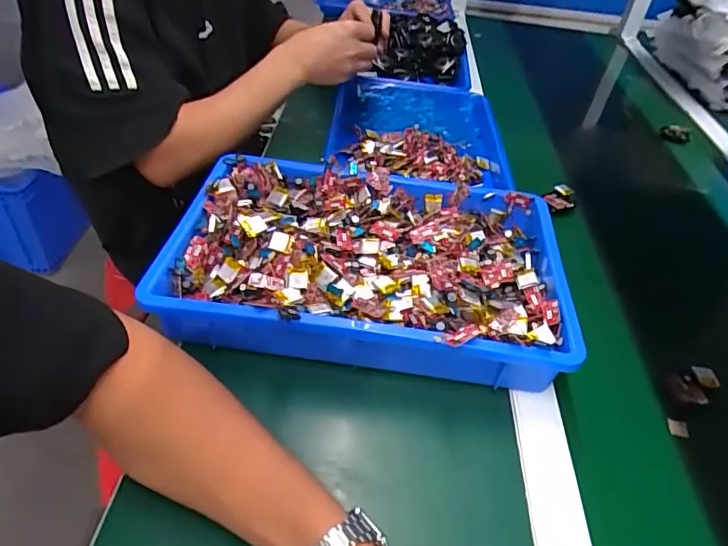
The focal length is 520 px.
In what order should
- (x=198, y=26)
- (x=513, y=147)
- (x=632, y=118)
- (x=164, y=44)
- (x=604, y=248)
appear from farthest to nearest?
(x=513, y=147) → (x=632, y=118) → (x=604, y=248) → (x=198, y=26) → (x=164, y=44)

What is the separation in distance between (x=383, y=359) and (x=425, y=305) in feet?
0.193

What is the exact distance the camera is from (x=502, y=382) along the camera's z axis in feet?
1.473

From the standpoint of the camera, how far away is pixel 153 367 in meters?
0.359

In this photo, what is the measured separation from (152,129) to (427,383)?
44.3 centimetres

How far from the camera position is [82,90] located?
60.7 centimetres

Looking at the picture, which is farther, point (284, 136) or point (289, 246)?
point (284, 136)

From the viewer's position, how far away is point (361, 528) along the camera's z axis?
30.5 cm

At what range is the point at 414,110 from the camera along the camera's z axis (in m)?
0.854

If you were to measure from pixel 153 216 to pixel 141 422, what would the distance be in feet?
1.858

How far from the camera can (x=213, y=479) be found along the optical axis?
1.049 feet

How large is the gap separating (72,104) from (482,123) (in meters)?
0.559

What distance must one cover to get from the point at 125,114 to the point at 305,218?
26.5cm

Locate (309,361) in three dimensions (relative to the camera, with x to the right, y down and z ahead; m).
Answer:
(-0.049, 0.079, 0.465)

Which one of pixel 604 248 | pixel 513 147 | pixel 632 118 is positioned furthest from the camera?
pixel 513 147

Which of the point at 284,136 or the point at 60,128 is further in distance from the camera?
the point at 284,136

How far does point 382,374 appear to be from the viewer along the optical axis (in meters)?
0.463

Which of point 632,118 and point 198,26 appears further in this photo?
point 632,118

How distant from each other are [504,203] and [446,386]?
0.226 meters

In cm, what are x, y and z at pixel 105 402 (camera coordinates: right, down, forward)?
(-17.1, 8.5, 34.6)

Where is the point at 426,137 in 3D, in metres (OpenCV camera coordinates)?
(0.081, -0.176, 0.677)

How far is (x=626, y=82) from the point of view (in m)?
1.226

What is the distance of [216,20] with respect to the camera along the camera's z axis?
0.820 meters
